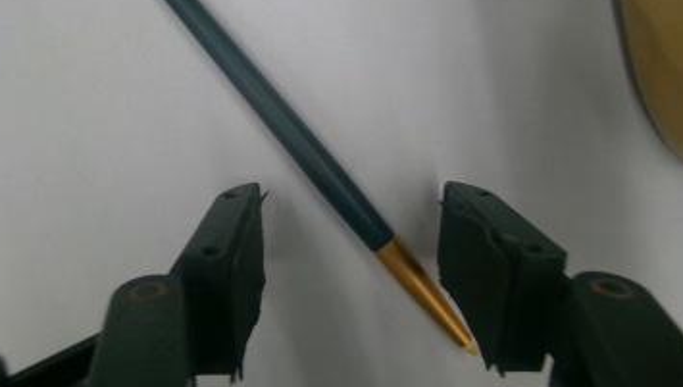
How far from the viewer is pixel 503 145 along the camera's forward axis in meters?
0.11

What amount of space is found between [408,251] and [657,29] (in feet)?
0.24

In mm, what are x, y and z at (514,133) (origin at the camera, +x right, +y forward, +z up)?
(45, 112, 16)

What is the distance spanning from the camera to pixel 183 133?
10.6 cm

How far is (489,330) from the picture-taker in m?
0.08

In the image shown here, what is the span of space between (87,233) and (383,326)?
0.280ft

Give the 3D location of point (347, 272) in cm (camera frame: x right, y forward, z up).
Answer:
(0.1, 11.6, -2.2)

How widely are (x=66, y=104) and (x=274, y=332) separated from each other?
0.08 metres

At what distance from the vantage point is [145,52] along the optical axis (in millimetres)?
102

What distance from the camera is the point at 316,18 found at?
0.339 feet

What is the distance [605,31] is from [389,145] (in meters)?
0.06

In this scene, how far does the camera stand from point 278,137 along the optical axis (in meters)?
0.10

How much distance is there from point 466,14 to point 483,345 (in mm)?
78

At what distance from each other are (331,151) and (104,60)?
62 mm

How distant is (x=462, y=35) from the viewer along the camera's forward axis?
0.350 ft

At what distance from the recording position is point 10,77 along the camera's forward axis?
10.1 cm

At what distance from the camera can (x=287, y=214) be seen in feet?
0.37

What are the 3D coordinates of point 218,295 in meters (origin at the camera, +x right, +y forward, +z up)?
(-0.019, 0.064, -0.016)
